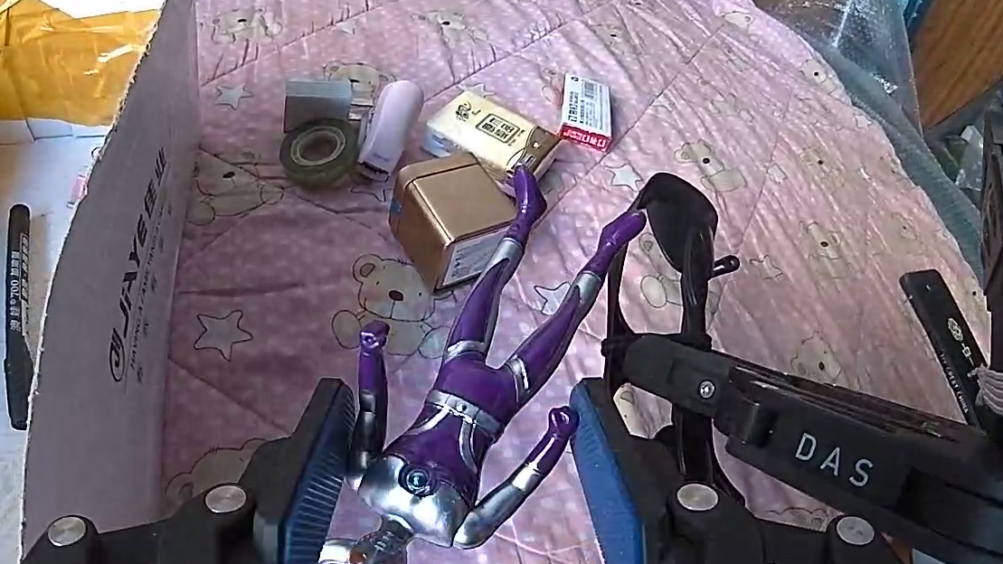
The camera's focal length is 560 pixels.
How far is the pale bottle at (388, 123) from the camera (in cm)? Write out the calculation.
Real span ≈ 6.2 cm
Edges: (367, 174), (407, 80)
Span in the image = √((407 − 367)² + (174 − 80)²) = 102 px
Depth = focal length × real span / span in the image = 560 × 6.2 / 102 = 34.0 cm
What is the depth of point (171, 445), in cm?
20.9
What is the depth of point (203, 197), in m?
0.30
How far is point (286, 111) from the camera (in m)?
0.33
